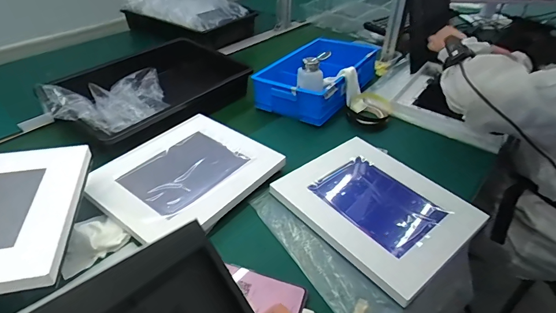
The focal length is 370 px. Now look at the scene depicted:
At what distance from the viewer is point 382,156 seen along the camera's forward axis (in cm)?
76.2

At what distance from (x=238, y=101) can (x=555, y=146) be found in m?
0.739

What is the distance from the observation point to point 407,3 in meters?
0.986

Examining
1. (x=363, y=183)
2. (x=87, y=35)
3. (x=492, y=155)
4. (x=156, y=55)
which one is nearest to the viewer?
(x=363, y=183)

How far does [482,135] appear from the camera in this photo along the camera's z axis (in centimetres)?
80.1

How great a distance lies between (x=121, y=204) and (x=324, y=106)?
471 mm

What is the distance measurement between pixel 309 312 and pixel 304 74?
51.8 centimetres

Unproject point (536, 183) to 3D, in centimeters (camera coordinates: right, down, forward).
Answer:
(57.1, 6.1, 81.1)

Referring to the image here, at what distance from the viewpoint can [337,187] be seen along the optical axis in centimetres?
68.1

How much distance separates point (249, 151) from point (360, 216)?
0.248 metres

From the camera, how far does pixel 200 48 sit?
3.425 ft

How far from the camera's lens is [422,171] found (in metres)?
0.959

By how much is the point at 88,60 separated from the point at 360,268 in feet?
3.378

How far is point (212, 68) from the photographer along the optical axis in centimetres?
106.3

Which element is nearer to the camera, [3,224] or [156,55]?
[3,224]

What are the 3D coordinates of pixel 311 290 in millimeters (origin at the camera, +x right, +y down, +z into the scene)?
(49, 196, 538)

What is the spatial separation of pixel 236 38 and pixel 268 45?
0.206 metres

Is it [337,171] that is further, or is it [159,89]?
[159,89]

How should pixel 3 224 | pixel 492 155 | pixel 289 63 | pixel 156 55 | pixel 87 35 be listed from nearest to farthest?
1. pixel 3 224
2. pixel 492 155
3. pixel 289 63
4. pixel 156 55
5. pixel 87 35

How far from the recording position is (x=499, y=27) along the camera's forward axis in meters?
1.359

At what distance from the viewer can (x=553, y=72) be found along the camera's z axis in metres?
0.683

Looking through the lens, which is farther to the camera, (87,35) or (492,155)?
(87,35)

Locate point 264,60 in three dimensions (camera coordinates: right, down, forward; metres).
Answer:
(-0.054, -0.382, 1.461)
